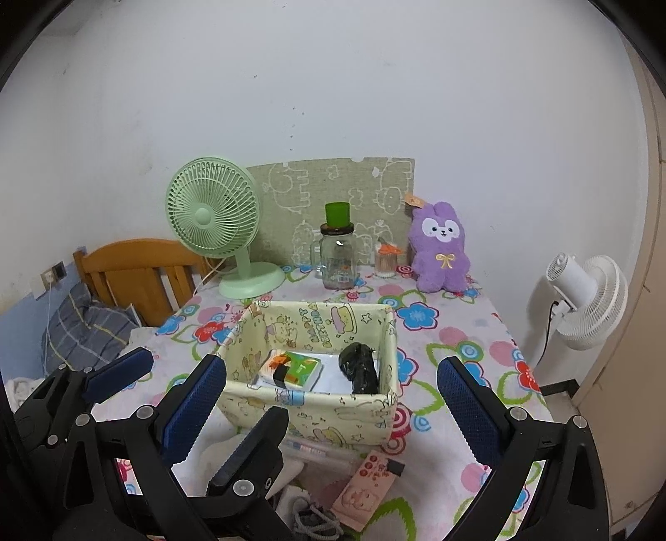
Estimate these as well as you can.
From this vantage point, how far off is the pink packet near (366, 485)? Roughly 197mm.
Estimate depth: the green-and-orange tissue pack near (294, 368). Roughly 323mm.
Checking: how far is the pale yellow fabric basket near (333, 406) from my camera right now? Roughly 210mm.
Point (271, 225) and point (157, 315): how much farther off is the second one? Roughly 192mm.
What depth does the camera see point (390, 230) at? Roughly 639mm.
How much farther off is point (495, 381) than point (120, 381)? Roughly 189mm.
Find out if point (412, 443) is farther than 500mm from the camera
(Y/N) N.
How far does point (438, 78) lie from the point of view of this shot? Roughly 428mm.
